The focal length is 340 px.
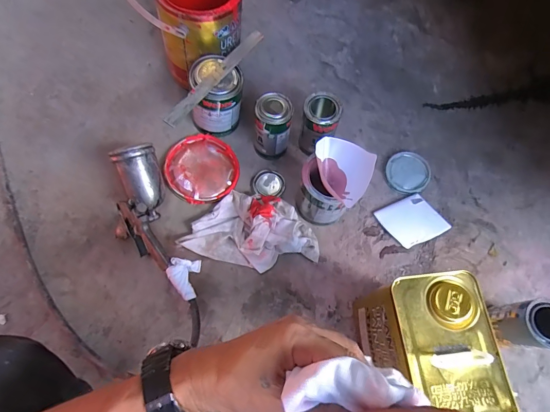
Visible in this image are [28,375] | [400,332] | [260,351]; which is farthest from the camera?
[400,332]

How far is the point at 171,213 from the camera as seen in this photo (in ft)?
2.246

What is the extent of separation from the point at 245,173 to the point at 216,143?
93 millimetres

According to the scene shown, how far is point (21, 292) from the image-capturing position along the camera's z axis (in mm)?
624

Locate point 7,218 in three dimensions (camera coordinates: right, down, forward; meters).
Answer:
(-0.528, 0.024, 0.674)

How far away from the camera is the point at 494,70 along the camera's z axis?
2.685 ft

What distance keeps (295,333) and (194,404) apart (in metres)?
0.093

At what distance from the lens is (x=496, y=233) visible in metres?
0.687

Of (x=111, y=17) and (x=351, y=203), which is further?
(x=111, y=17)

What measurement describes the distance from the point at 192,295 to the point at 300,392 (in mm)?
345

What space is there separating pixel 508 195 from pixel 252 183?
535 mm

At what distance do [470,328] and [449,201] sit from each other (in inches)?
14.78

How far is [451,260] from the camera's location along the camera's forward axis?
66.9 centimetres

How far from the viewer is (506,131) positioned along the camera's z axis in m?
0.765

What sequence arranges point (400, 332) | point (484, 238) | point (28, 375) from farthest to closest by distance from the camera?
point (484, 238) → point (400, 332) → point (28, 375)

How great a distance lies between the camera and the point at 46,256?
0.650 m

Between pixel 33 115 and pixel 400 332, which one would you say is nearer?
pixel 400 332

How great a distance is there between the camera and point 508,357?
611 millimetres

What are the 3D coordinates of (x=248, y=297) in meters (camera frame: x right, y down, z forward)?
(-0.050, 0.171, 0.637)

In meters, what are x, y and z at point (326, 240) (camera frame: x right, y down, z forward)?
(0.104, 0.070, 0.686)

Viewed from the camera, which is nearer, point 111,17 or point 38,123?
point 38,123

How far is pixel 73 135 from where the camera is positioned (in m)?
0.744

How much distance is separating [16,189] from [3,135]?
14.3 cm
